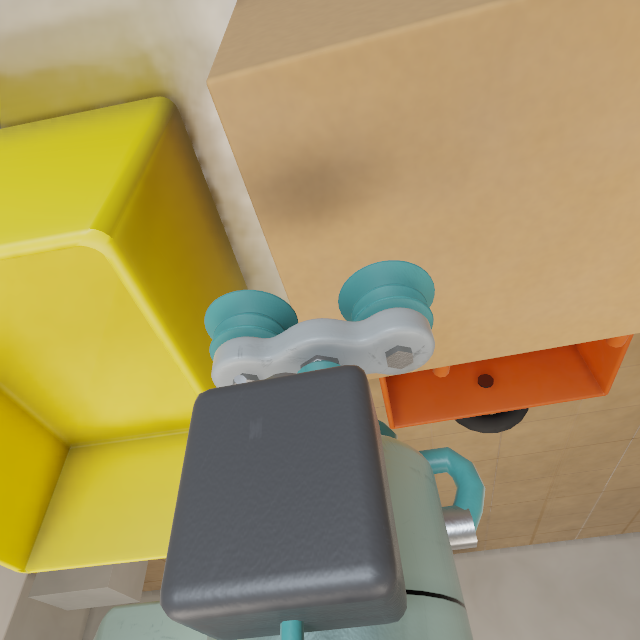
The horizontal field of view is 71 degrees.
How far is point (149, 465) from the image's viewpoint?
0.524 meters

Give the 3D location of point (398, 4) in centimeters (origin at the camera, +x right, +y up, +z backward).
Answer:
(2.8, 11.1, -15.6)

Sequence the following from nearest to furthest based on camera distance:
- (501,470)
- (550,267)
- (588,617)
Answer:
(550,267) < (501,470) < (588,617)

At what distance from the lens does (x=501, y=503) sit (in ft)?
9.571

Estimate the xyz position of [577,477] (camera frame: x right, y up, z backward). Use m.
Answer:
(1.556, -0.951, -2.682)

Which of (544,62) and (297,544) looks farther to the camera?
(544,62)

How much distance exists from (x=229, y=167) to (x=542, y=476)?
9.543ft

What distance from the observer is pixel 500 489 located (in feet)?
9.036

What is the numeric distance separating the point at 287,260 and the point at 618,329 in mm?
189

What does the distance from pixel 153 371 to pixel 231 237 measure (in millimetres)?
191

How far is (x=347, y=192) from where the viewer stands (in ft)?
0.583

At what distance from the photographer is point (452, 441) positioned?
2.288m

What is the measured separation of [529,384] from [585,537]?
2.711 meters

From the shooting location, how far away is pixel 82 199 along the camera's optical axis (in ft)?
0.632

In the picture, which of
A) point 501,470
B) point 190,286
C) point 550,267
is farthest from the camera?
point 501,470

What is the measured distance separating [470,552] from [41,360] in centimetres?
398.1

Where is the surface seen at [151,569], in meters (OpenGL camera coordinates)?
(-1.346, -1.993, -3.546)

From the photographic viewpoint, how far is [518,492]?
9.190 feet

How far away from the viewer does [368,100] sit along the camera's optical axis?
153 millimetres

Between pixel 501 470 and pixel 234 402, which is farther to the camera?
pixel 501 470

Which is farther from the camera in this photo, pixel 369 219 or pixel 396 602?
pixel 369 219

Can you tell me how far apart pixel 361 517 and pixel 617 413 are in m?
2.594

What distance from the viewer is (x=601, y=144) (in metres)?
0.168
